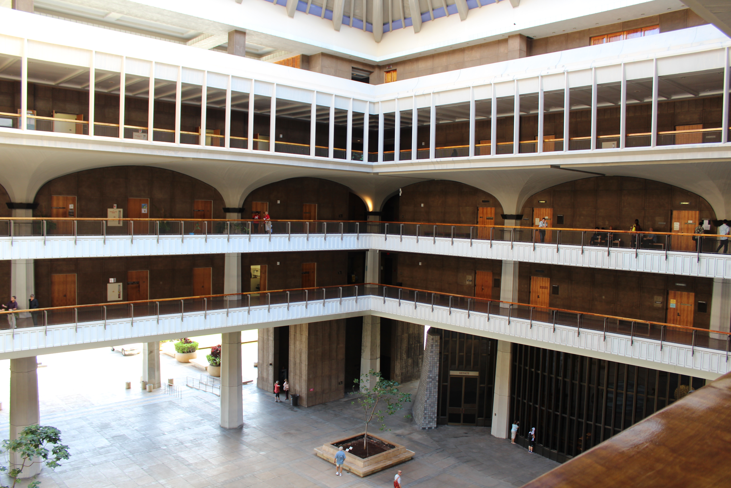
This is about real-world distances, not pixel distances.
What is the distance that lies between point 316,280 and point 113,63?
64.6ft

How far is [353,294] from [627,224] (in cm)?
1566

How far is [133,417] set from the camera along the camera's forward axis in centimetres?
3438

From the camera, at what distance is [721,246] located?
71.2ft

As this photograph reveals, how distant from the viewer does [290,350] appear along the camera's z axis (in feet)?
127

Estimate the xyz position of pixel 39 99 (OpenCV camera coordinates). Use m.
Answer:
(-16.27, -7.18, 27.50)

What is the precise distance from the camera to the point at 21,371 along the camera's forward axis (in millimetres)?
25391

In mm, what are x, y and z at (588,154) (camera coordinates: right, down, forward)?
(10340, -4143, 25609)

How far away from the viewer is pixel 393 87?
3341 cm

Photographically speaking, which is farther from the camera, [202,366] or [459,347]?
[202,366]

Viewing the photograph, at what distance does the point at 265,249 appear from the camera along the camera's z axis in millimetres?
30203

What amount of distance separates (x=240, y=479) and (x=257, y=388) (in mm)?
14870

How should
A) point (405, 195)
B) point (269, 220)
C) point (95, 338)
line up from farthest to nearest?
1. point (405, 195)
2. point (269, 220)
3. point (95, 338)

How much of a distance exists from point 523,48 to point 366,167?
11583mm

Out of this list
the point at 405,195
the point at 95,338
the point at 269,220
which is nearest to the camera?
the point at 95,338

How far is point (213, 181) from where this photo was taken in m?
32.6

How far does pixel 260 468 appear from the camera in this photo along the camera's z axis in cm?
2759

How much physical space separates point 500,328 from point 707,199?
1130 centimetres

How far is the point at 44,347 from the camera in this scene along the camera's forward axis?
22719 millimetres

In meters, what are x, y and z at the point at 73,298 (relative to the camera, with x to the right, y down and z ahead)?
(-15.47, 2.89, 29.20)

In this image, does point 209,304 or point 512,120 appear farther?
point 512,120

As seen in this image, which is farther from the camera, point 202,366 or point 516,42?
point 202,366

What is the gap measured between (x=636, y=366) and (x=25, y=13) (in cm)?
3040
